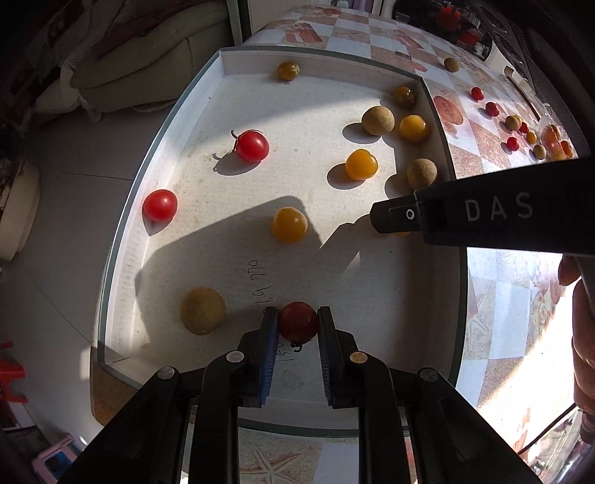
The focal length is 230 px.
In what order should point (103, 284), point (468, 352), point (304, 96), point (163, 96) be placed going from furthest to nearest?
point (163, 96), point (304, 96), point (468, 352), point (103, 284)

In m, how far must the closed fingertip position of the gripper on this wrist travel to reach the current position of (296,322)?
0.021

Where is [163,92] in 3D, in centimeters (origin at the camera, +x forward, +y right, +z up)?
(71.9, -62.2, 73.7)

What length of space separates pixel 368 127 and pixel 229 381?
18.1 centimetres

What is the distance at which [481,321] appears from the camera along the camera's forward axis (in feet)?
0.430

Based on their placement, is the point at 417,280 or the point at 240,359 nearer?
the point at 240,359

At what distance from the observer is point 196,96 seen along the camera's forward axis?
148 millimetres

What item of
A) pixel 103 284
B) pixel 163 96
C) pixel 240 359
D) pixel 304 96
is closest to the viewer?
pixel 240 359

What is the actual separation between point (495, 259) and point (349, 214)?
139 millimetres

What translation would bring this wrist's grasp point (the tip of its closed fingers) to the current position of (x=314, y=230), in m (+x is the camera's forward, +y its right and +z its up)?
(0.010, 0.010, 0.049)

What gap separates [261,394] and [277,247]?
0.087 m

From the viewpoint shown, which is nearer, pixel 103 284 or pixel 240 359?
pixel 240 359

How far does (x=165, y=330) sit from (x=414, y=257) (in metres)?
0.169

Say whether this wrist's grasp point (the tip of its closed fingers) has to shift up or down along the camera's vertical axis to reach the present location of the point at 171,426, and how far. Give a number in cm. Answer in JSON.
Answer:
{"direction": "down", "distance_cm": 1.6}

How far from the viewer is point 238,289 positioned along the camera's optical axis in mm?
130

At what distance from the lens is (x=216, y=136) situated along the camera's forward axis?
158 mm

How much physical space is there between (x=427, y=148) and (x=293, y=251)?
0.459ft

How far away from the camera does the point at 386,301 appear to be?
132mm

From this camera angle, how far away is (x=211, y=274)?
0.132 m

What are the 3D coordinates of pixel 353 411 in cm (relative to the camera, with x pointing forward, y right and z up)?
(11.0, 3.2, -9.3)

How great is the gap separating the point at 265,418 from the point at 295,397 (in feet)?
0.091

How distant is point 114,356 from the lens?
9.9 cm

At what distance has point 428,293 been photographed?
0.134 metres

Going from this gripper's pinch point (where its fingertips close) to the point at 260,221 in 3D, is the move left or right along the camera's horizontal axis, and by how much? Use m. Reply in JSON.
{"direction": "left", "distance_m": 0.024}

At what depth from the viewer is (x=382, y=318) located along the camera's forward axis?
0.129 m

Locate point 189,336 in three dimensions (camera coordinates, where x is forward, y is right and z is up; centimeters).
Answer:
(12.2, -6.7, -5.0)

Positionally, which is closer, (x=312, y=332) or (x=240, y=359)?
(x=240, y=359)
